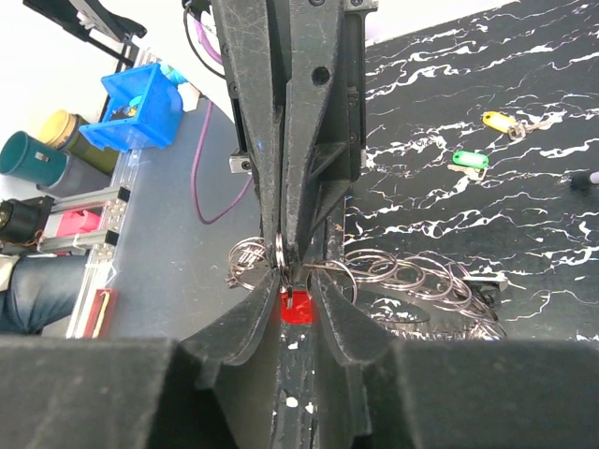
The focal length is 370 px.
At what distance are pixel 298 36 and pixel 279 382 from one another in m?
0.490

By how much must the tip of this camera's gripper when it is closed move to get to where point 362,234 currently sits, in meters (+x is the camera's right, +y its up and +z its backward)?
(0.097, 0.010, -0.410)

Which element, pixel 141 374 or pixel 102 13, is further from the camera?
pixel 102 13

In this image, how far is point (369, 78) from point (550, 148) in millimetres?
322

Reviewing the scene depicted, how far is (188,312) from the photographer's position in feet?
2.150

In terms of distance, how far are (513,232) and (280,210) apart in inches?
16.78

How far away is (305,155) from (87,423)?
0.130 metres

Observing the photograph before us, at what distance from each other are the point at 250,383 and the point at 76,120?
248.1 centimetres

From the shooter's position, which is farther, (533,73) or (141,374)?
(533,73)

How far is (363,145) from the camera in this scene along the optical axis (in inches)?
8.02

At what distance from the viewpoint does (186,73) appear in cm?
44.6

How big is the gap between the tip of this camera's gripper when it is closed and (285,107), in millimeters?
72

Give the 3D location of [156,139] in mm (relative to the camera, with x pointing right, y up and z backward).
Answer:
(-329, 203, -838)

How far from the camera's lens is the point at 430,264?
499 millimetres

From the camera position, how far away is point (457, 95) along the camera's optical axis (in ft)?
1.876

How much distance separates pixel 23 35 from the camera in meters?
2.001

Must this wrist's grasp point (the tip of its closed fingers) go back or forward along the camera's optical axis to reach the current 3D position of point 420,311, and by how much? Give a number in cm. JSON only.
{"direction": "forward", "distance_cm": 33.3}

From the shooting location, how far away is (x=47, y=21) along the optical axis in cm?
208.2

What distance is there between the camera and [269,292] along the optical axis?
0.368 feet

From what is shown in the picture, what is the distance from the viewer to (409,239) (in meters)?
0.524

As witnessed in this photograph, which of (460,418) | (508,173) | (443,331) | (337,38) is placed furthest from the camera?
(508,173)

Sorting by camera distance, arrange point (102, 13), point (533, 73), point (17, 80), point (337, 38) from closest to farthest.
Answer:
1. point (337, 38)
2. point (102, 13)
3. point (533, 73)
4. point (17, 80)

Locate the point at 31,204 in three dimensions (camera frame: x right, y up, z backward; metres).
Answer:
(-0.700, 0.062, -0.946)

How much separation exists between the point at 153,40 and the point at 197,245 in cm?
38.2

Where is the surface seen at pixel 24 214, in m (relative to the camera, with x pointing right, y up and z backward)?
(-0.690, 0.034, -0.910)

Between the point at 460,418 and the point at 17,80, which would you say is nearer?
the point at 460,418

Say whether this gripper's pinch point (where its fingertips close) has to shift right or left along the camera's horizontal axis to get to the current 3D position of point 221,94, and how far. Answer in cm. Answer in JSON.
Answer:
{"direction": "left", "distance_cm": 10.0}
